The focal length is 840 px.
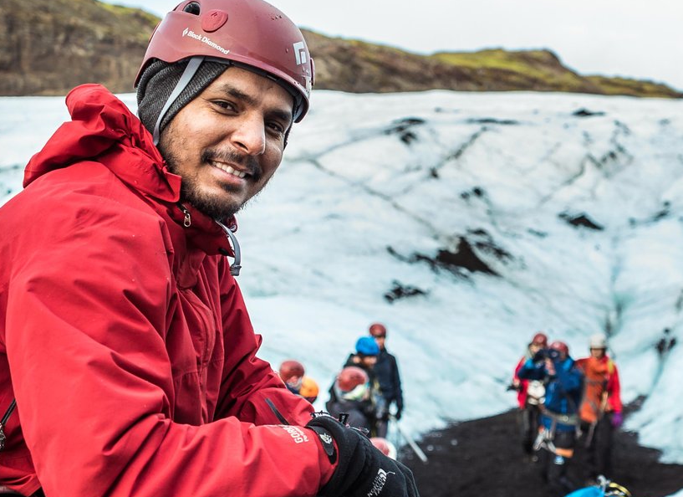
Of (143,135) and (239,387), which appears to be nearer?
(143,135)

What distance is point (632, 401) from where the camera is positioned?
16.8 m

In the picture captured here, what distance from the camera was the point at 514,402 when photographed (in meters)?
16.4

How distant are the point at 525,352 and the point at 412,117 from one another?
36.1 ft

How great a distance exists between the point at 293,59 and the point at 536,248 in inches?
849

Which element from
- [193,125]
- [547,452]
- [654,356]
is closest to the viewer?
[193,125]

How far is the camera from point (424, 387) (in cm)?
1555

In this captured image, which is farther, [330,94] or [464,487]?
[330,94]

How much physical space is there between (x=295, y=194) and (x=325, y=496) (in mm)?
20122

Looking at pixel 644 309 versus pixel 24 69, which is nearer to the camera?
pixel 644 309

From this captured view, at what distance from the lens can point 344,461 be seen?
1879 millimetres

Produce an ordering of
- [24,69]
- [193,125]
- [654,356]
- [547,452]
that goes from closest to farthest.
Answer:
[193,125] → [547,452] → [654,356] → [24,69]

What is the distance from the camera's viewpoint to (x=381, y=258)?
20340 mm

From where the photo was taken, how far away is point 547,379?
11.0 metres

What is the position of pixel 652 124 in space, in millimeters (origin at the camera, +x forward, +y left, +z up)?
(31426, -11704, 4672)

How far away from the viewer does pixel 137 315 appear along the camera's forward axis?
174cm

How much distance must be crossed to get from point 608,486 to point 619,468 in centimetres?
716

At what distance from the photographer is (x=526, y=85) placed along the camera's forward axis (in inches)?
2453

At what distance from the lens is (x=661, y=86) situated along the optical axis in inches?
2890

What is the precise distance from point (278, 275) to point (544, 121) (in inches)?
618

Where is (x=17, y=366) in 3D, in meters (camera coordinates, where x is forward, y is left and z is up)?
(1.69, 0.65, -0.24)

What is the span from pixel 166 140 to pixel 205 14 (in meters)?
0.37

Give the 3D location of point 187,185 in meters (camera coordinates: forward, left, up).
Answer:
(2.28, 0.41, 0.17)
